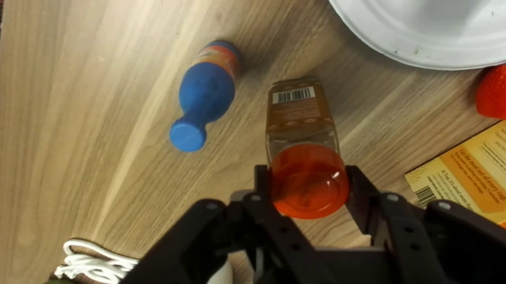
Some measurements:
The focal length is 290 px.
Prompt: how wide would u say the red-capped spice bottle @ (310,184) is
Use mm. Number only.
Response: 42

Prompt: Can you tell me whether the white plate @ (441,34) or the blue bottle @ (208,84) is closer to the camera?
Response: blue bottle

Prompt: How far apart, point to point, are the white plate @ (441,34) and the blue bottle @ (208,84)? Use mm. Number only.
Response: 158

